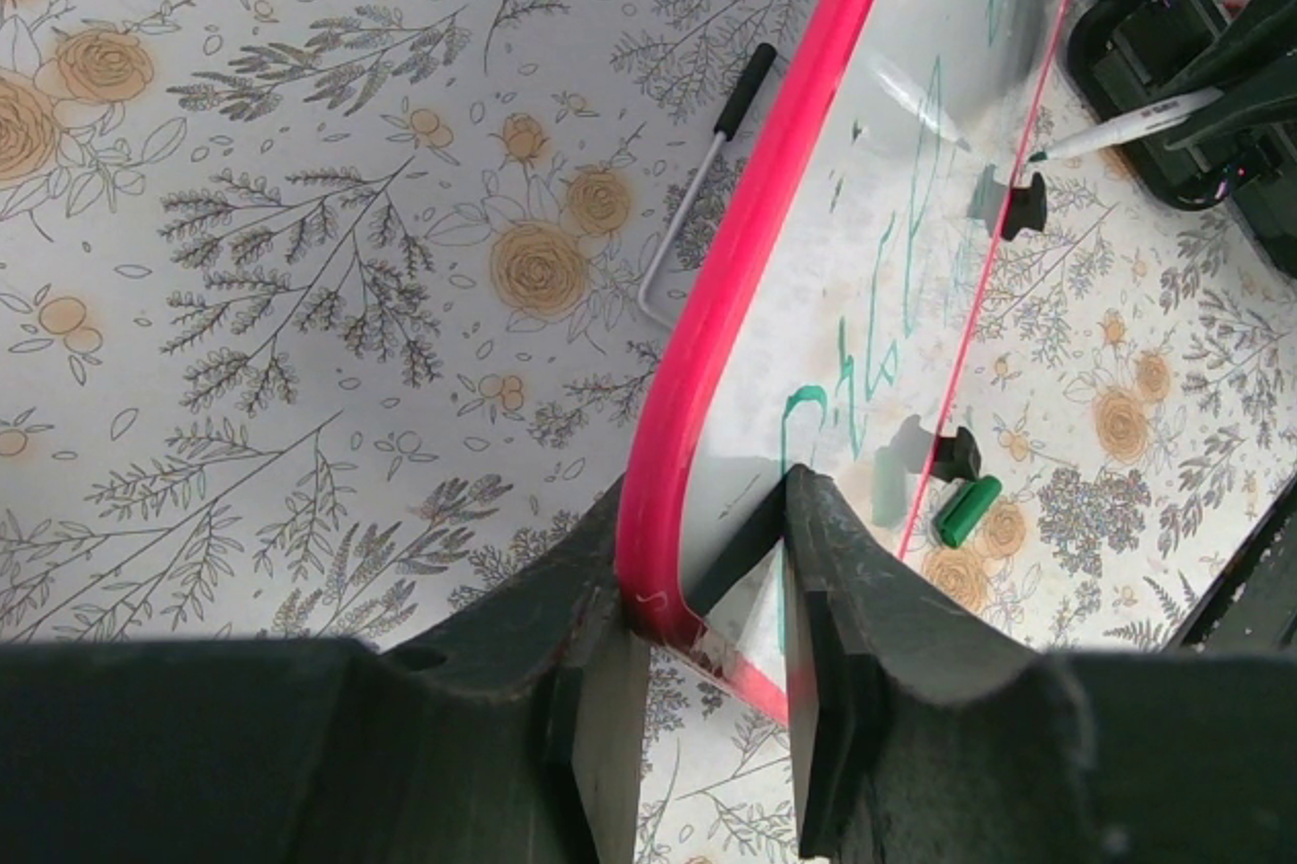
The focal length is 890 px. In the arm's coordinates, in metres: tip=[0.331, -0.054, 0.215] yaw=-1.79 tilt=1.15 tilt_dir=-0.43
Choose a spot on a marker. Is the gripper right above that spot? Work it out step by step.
Marker: pixel (1162, 115)
Spot straight below the gripper: (728, 493)
Error right in the picture ~ 0.213 m
Error up in the picture ~ 0.160 m
Picture right, in the arm's axes = (cos(yaw), sin(yaw)) = (cos(-1.79), sin(-1.79)) = (-0.217, -0.976)
Picture up, in the arm's axes = (-sin(yaw), cos(yaw)) = (0.976, -0.217)
Move = error right * picture right + error up * picture up = 0.213 * (-0.217, -0.976) + 0.160 * (0.976, -0.217) = (0.110, -0.243) m
Goal = tip + move = (0.331, -0.054) + (0.110, -0.243) = (0.441, -0.297) m
Length of the move = sqrt(0.110**2 + (-0.243)**2) = 0.267 m
Lined up (within 0.02 m)? 0.267 >= 0.02, so no
